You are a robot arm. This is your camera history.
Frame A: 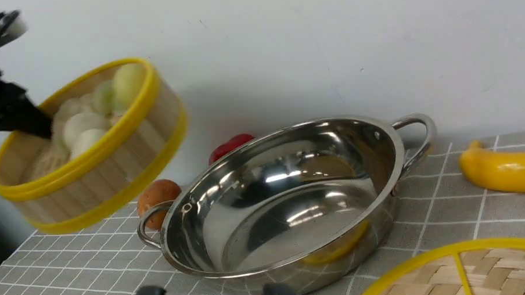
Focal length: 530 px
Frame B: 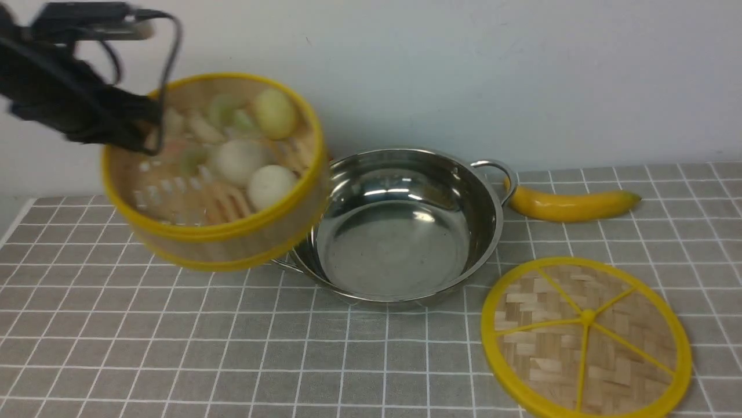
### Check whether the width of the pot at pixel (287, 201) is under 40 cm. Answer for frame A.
yes

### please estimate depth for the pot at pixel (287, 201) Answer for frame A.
65.0 cm

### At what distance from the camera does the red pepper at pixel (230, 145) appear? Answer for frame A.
72.8 cm

